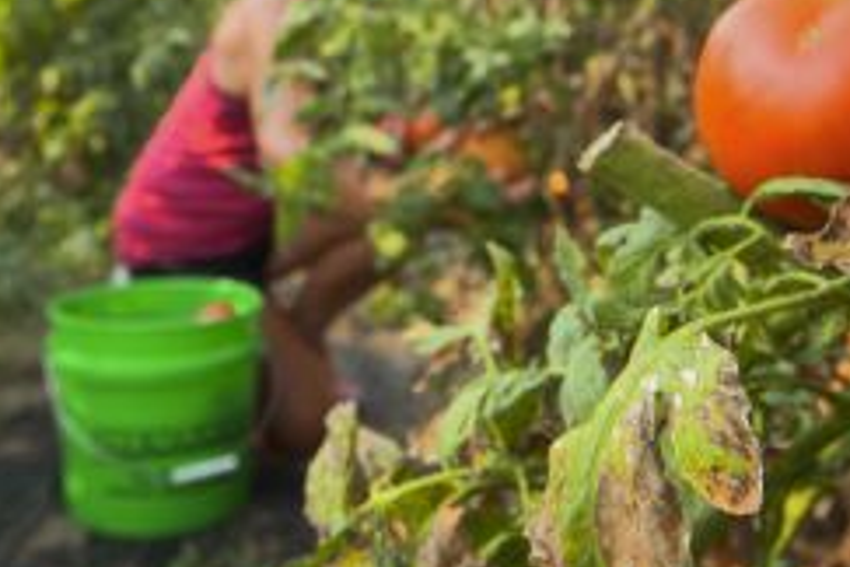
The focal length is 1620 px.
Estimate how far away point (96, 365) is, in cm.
226.3
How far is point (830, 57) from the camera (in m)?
1.149
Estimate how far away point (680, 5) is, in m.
1.744
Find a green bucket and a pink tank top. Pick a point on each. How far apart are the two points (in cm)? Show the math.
Green bucket: pixel (155, 404), depth: about 229.2 cm
Pink tank top: pixel (194, 176), depth: about 257.7 cm
Offset across the image: about 31.2 cm
Depth offset = 257.7 - 229.2 = 28.5 cm
Total distance = sqrt(offset across the image^2 + depth offset^2) = sqrt(31.2^2 + 28.5^2) = 42.3 cm
